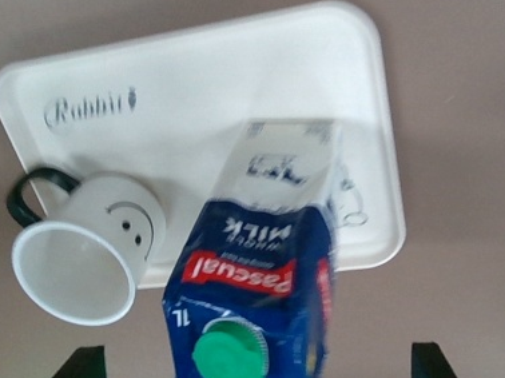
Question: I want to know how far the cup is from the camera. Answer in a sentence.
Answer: The cup is at a depth of 0.422 m.

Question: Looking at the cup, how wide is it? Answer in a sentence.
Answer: For the cup, the width is 0.099 m.

